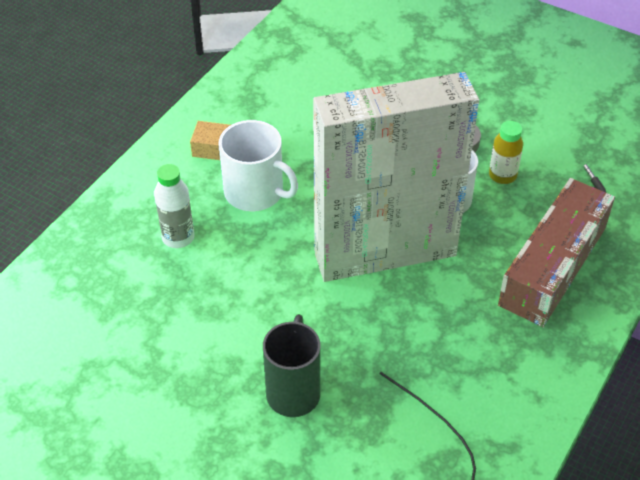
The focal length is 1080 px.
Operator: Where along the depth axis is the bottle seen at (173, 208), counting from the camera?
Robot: Approx. 1.46m
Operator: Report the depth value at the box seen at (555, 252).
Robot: Approx. 1.43m
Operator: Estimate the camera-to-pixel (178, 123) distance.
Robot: Approx. 1.69m
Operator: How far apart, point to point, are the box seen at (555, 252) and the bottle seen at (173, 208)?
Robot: Approx. 0.51m
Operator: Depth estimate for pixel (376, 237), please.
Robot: Approx. 1.44m
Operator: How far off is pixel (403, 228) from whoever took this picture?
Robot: Approx. 1.44m
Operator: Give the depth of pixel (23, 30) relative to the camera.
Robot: Approx. 3.04m
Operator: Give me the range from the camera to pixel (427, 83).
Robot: Approx. 1.31m
